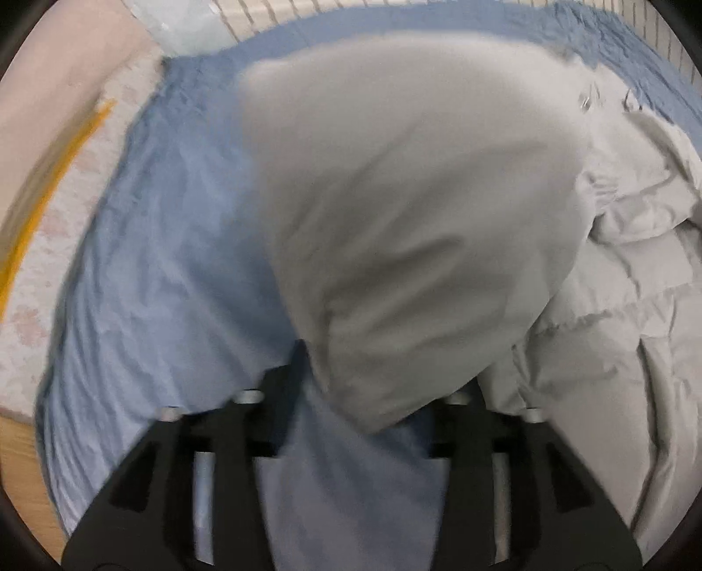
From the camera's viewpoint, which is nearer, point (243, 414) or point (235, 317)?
point (243, 414)

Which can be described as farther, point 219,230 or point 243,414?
point 219,230

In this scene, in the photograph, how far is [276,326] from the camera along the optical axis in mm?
201

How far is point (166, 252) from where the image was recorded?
0.270m

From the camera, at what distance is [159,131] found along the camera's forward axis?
452 mm

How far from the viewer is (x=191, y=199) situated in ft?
0.974

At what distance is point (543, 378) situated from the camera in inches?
4.90

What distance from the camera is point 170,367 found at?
0.692 feet

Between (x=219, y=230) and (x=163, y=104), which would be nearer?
(x=219, y=230)

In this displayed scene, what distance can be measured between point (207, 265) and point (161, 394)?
14.0 cm

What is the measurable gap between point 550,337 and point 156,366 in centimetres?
33.6

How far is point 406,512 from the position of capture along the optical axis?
129 mm

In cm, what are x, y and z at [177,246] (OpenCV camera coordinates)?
(-20.4, -4.4, 26.8)

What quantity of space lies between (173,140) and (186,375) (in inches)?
19.07

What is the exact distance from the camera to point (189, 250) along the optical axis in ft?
0.850

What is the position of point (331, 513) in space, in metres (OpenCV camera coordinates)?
(-0.013, 0.160, 0.138)

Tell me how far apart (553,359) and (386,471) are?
127 millimetres
